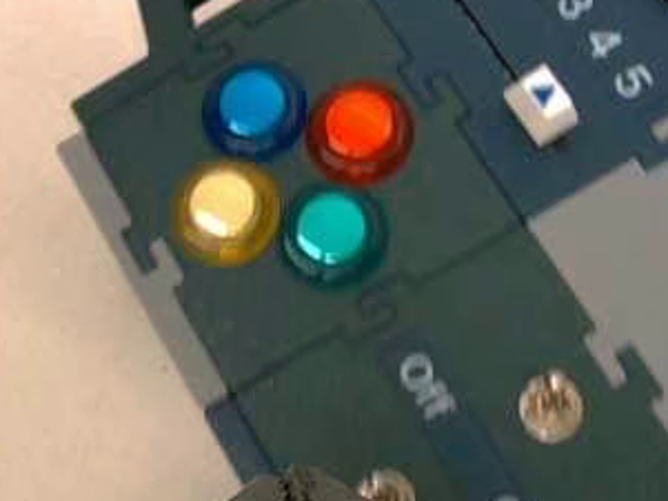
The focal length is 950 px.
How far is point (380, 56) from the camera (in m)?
0.292
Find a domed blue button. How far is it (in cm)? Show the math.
Position in the image: (254, 100)
Edges: (205, 109), (302, 109)
Size in the image = 302 - 205 = 97 px
True size ≈ 3.0 cm
Distance = focal length × true size / size in the image = 950 × 3.0 / 97 = 29.4 cm
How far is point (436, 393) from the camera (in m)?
0.269
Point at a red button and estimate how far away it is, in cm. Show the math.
Position in the image: (365, 127)
Edges: (314, 157), (405, 111)
Size in the image = √((405 - 314)² + (157 - 111)²) = 102 px
True size ≈ 3.0 cm
Distance = focal length × true size / size in the image = 950 × 3.0 / 102 = 27.9 cm
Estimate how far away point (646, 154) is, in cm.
27.3
